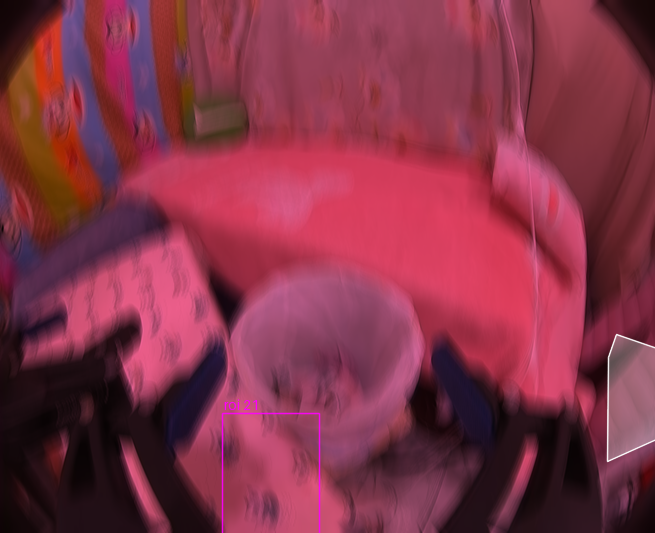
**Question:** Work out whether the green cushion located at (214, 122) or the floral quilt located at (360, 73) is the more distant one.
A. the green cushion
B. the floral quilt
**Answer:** A

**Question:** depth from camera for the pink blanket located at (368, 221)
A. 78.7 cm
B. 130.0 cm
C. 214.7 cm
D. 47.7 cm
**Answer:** D

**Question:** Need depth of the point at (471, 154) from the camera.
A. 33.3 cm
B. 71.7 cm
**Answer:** B

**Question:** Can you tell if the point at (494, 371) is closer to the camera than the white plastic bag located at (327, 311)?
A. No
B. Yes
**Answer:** B

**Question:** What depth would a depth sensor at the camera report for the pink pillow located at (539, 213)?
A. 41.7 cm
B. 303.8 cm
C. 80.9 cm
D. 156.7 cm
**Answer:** A

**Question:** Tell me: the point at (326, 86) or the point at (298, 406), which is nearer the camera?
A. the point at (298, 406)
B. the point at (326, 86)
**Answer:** A

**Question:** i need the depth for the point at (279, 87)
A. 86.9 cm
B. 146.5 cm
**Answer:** A

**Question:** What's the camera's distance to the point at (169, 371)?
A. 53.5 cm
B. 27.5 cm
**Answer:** B

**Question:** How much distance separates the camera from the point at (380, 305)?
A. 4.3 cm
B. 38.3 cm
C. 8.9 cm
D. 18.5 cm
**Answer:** B

